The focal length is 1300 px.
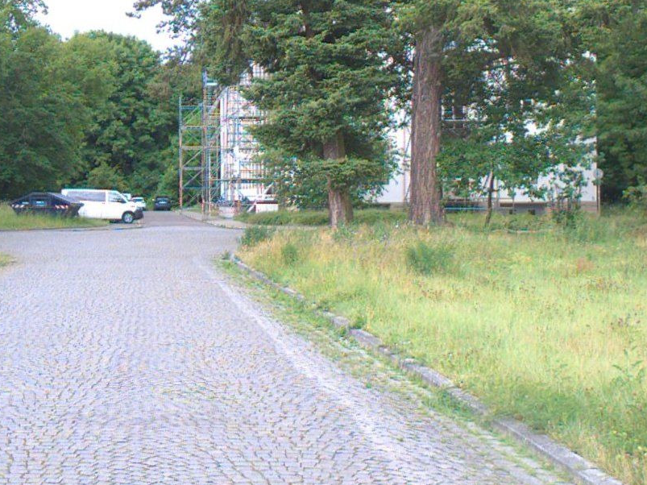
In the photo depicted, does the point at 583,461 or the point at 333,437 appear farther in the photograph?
the point at 333,437

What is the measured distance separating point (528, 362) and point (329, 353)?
2.85 m

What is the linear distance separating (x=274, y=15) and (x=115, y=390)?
29353mm

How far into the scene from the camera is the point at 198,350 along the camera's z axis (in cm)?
1340

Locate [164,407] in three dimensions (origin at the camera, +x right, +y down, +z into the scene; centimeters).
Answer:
(-119, 119, 979)

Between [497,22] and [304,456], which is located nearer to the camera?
[304,456]

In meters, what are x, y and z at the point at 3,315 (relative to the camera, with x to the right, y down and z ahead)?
(-4.29, 0.95, 17.21)

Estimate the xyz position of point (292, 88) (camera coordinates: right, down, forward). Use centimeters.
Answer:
(-89, -423, 3761)

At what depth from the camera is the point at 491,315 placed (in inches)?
604

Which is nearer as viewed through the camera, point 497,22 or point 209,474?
point 209,474

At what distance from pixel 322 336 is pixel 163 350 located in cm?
284

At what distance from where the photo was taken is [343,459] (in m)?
7.92

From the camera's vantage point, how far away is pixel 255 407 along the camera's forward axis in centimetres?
993

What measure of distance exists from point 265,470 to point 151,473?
0.65 metres

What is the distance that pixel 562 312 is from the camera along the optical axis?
51.4 feet

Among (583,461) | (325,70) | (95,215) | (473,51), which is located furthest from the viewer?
(95,215)

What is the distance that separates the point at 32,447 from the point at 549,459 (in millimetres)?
3165

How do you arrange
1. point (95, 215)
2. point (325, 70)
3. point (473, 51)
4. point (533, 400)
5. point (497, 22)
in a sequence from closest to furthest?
point (533, 400), point (497, 22), point (473, 51), point (325, 70), point (95, 215)

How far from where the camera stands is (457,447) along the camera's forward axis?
8586mm

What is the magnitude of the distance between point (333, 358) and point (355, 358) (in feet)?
1.23

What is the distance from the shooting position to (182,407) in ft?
32.3

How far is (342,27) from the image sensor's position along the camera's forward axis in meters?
38.2

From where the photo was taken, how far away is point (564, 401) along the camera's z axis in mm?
8872
